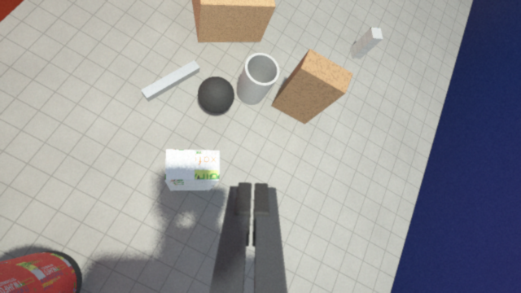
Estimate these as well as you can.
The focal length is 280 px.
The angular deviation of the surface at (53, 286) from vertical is 0 degrees.
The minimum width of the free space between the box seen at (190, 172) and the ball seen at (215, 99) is 0.06 m.
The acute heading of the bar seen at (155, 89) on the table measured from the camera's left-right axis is 40 degrees.
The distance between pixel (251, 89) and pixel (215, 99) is 0.04 m.
